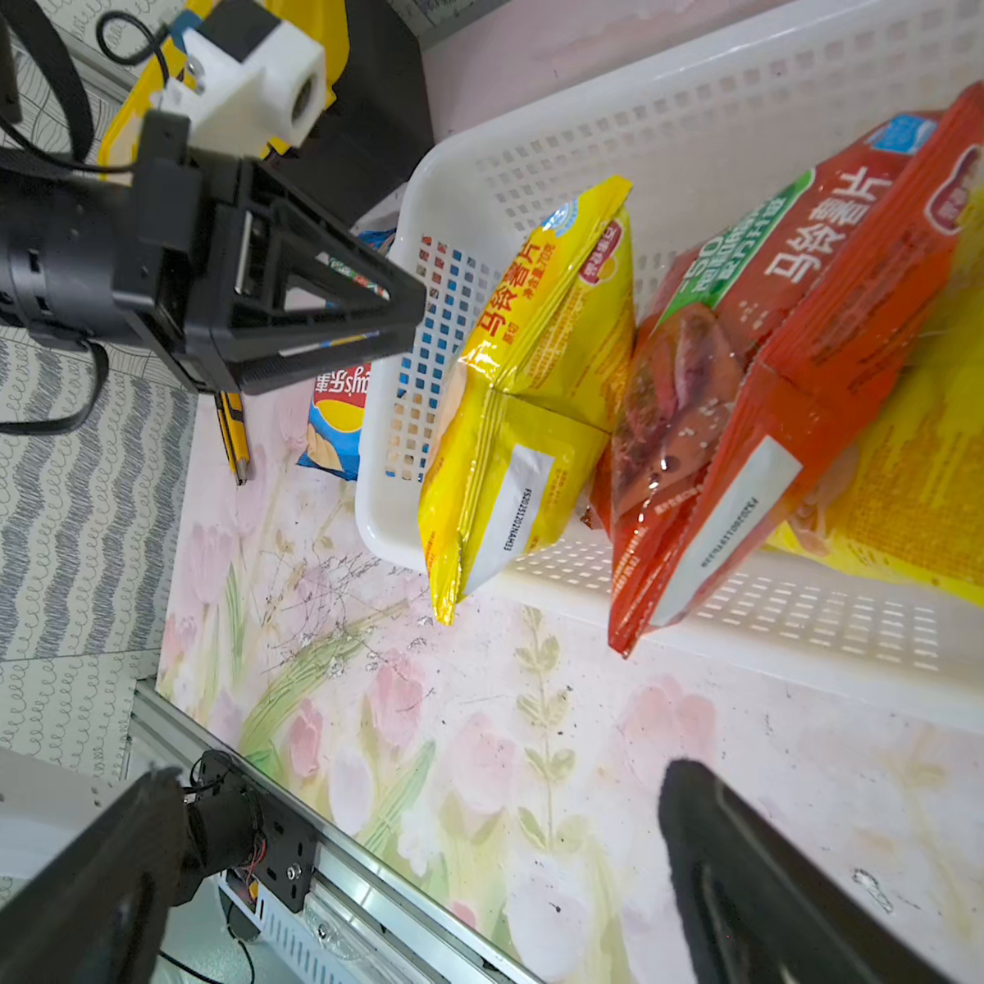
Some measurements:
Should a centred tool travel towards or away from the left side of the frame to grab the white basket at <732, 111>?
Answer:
away from
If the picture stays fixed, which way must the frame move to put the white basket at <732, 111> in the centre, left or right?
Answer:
right
